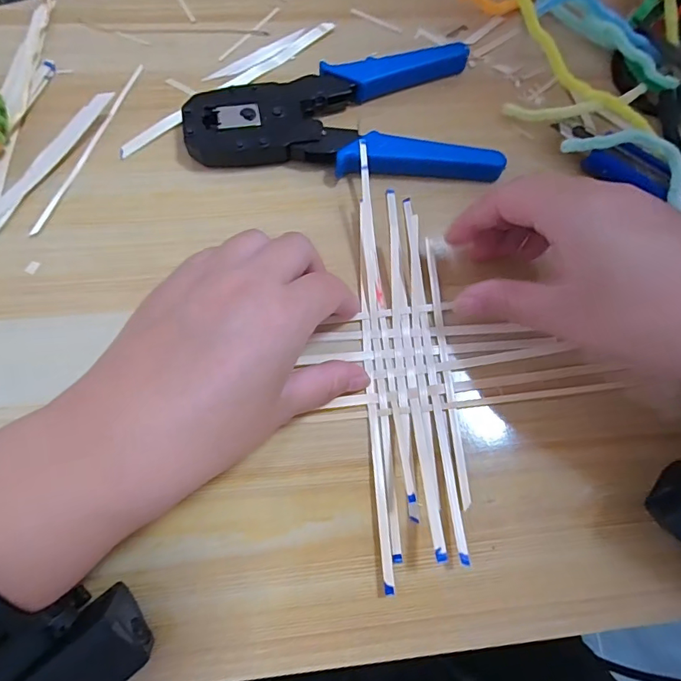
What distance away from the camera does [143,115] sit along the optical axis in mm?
297

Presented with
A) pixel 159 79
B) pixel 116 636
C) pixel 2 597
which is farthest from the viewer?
pixel 159 79

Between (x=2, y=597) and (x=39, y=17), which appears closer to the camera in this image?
(x=2, y=597)

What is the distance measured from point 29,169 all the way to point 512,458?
1.085 feet

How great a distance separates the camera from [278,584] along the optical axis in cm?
21.1

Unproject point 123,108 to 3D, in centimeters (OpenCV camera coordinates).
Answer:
(-14.4, -15.4, 29.7)

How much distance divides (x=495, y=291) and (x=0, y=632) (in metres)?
0.23

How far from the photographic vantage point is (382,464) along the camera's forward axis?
0.23 meters

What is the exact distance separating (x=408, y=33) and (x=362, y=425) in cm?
29.0

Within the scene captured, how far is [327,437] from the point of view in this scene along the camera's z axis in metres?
0.23

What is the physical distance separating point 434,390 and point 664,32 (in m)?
0.32

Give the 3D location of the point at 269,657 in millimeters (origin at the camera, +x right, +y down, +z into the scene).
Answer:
(-32, 142, 201)

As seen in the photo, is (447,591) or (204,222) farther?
(204,222)

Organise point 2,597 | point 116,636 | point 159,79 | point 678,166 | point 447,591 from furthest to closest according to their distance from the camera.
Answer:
point 159,79 > point 678,166 > point 447,591 > point 116,636 > point 2,597

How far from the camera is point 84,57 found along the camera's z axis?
1.009 feet

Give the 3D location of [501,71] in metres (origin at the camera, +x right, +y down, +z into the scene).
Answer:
(0.116, -0.193, 0.322)

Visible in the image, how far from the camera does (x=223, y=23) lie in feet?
1.06

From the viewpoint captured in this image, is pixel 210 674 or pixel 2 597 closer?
pixel 2 597

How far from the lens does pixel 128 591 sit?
0.20 meters

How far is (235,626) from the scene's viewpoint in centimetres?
20.5

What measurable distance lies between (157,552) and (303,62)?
1.030 feet

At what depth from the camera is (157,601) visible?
0.20 meters

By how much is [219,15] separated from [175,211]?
16.5 centimetres
